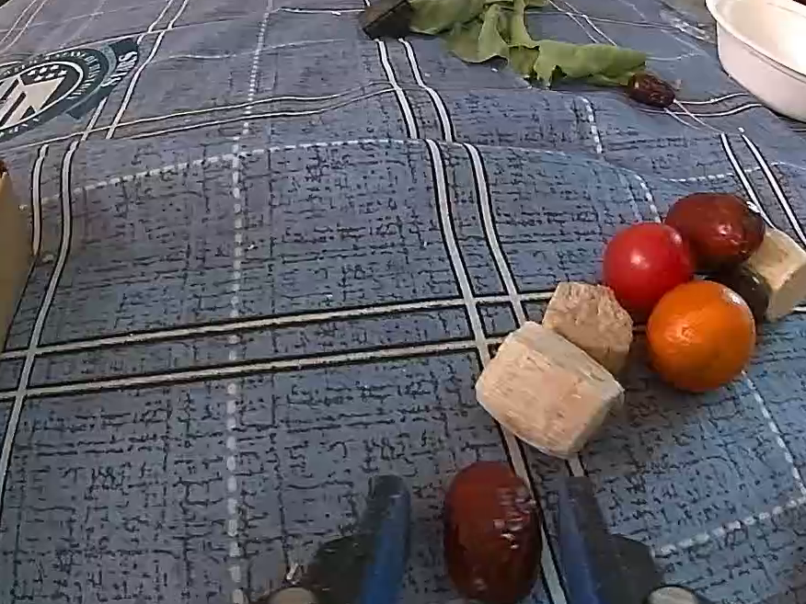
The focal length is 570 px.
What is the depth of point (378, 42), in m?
0.291
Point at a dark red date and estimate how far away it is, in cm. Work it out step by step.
Location: (493, 529)
Opposite edges: (443, 534), (541, 534)
Apparent size = 541 - 443 = 98 px
True size ≈ 2.0 cm
Depth = focal length * true size / apparent size = 570 * 2.0 / 98 = 11.6 cm
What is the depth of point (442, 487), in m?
0.134
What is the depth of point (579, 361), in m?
0.135
